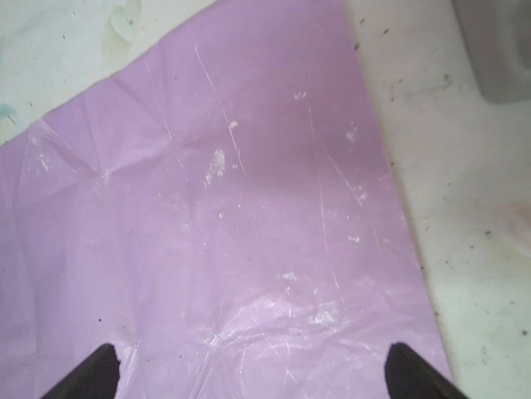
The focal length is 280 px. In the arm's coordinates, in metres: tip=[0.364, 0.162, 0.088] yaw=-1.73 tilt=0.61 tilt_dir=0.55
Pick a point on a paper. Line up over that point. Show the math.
Paper: pixel (186, 223)
Where the gripper would land: (306, 286)
Gap right in the image: about -0.087 m
Gap up in the image: about 0.033 m
Image right, in the arm's axes = (cos(yaw), sin(yaw)) = (cos(-1.73), sin(-1.73)) = (-0.159, -0.987)
Image up, in the arm's axes = (-sin(yaw), cos(yaw)) = (0.987, -0.159)
Move = gap right * image right + gap up * image up = -0.087 * (-0.159, -0.987) + 0.033 * (0.987, -0.159) = (0.046, 0.081) m
Target = tip + move = (0.364, 0.162) + (0.046, 0.081) = (0.410, 0.243) m
Length of the move = sqrt(0.046^2 + 0.081^2) = 0.093 m
Lined up already (within 0.02 m)? 0.093 >= 0.02, so no
